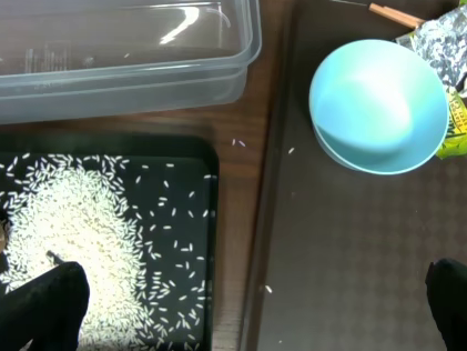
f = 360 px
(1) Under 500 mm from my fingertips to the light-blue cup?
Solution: yes
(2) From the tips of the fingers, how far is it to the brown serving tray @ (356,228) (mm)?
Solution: roughly 245 mm
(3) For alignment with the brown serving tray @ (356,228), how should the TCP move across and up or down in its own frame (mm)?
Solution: 87 mm to the right; 131 mm down
